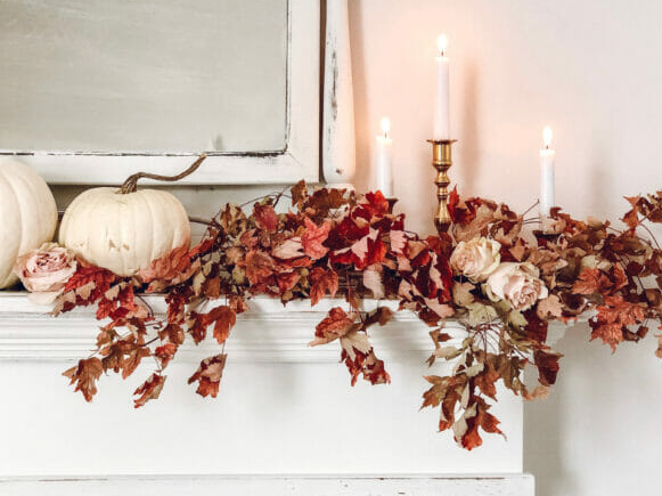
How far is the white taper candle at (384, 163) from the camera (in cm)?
307.7
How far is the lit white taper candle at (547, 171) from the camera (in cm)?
306.8
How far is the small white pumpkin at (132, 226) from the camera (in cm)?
292.4
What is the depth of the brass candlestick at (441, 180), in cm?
305.4
